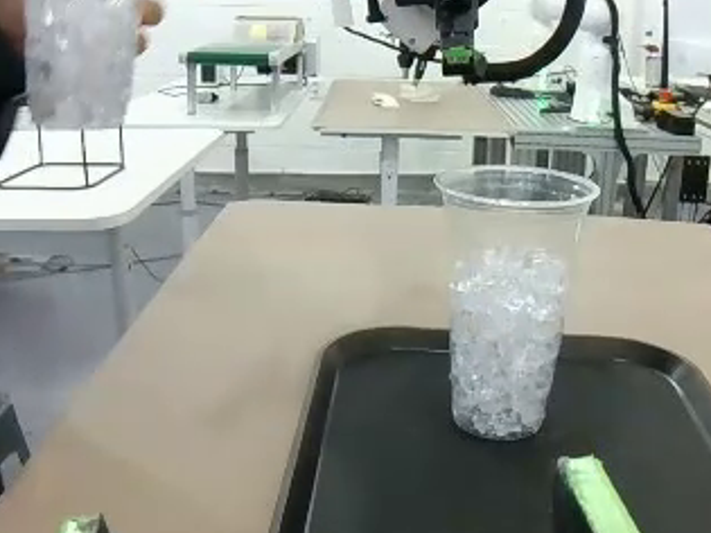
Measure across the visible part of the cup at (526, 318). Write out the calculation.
Physical size ≈ 15.8 cm
Edge pixels: (516, 169), (535, 432)
Size in the image = sqrt((535 - 516)^2 + (432 - 169)^2) = 264 px
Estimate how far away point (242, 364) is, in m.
0.563
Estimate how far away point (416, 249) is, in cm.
78.3
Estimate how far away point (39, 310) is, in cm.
287.5
